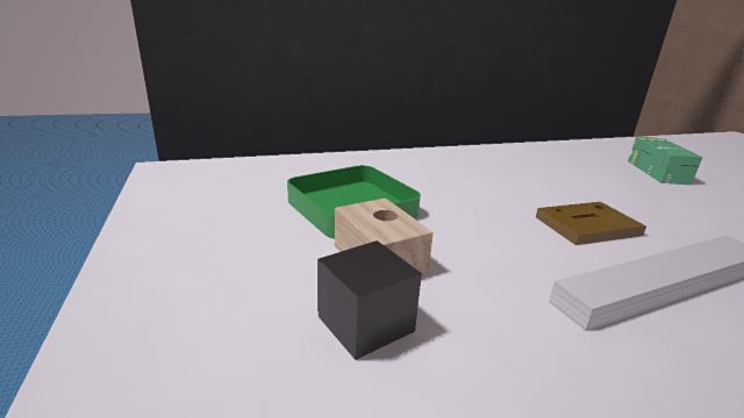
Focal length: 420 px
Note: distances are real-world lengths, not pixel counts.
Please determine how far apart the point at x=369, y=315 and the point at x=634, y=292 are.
roughly 0.194 meters
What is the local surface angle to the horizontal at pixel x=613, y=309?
roughly 89°
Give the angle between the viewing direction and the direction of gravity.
roughly 65°
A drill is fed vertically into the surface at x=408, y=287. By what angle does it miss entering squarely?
roughly 90°
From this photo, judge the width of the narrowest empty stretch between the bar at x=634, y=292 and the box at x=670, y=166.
roughly 0.191 meters
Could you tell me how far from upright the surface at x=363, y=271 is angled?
roughly 90°
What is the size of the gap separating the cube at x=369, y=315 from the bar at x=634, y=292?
roughly 0.110 meters
